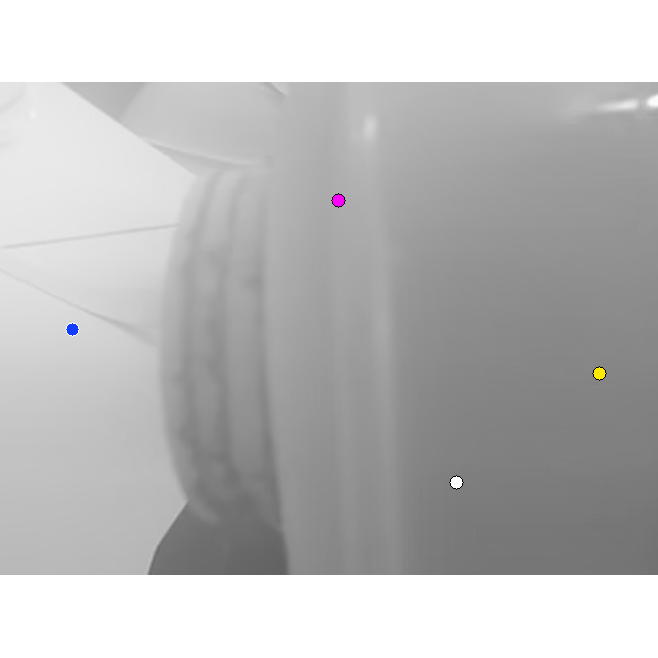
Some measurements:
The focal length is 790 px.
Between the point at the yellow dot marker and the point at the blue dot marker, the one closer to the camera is the point at the yellow dot marker.
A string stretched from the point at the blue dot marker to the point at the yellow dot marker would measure 359 millimeters.
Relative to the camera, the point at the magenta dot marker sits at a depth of 49 millimeters.
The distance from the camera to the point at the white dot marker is 49 millimeters.
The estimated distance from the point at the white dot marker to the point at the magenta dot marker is 19 millimeters.
